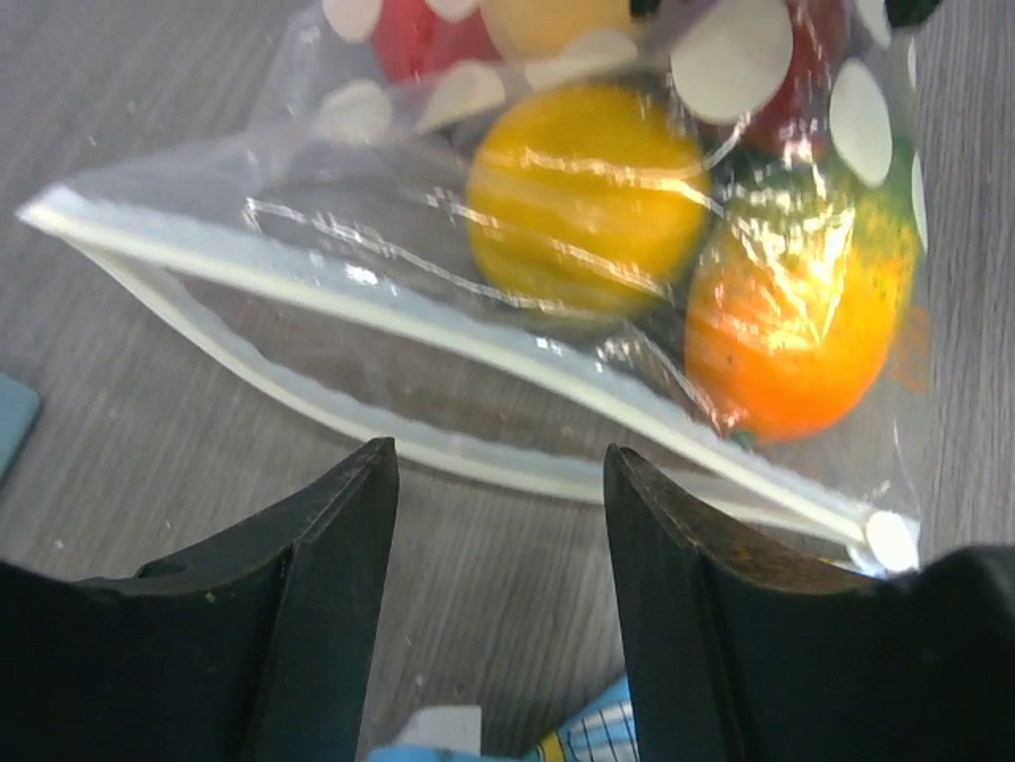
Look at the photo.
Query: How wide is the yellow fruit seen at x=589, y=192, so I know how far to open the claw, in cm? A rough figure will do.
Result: 7 centimetres.
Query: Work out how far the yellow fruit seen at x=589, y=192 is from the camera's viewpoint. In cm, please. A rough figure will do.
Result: 16 centimetres.
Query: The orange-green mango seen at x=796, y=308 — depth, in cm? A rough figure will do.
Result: 15 centimetres.
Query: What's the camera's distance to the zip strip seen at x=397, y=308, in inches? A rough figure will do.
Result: 5 inches.
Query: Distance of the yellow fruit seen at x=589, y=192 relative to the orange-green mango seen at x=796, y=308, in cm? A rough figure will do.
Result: 6 centimetres.
